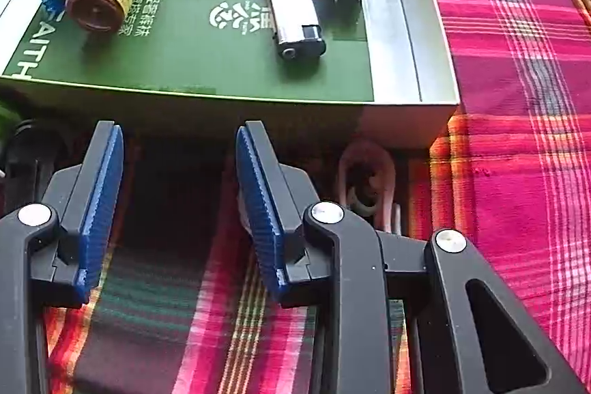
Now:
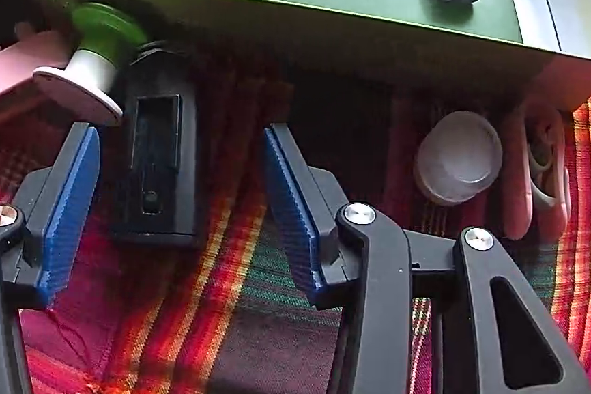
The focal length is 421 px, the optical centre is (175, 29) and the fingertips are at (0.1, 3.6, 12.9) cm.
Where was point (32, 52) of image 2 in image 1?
out of view
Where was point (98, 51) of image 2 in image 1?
out of view
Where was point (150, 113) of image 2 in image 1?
[18, 176]
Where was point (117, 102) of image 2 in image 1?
[0, 168]
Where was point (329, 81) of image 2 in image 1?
[170, 145]
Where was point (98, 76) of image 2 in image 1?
out of view
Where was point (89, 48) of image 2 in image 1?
out of view
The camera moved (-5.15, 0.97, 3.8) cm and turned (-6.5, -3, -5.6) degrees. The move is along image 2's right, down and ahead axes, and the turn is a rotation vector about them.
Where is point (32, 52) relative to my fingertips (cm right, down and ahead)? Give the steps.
Same point in image 1: out of view, so can't triangulate
Depth: about 14.6 cm
Right of the camera: about -5.2 cm
Down from the camera: about 0.9 cm
From the fingertips = (right, down, depth) - fingertips = (-5.2, 0.9, 14.6) - (0.1, 3.6, 12.9) = (-5.3, -2.7, 1.7) cm
Between the fingers? no
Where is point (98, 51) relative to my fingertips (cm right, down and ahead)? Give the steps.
Same point in image 1: out of view, so can't triangulate
Depth: about 13.7 cm
Right of the camera = (x - centre x) * depth / focal length = (98 - 175) * 13.7 / 421 = -2.5 cm
Down from the camera = (y - centre y) * depth / focal length = (51 - 29) * 13.7 / 421 = 0.7 cm
From the fingertips = (right, down, depth) - fingertips = (-2.5, 0.7, 13.7) - (0.1, 3.6, 12.9) = (-2.6, -2.9, 0.8) cm
Between the fingers? no
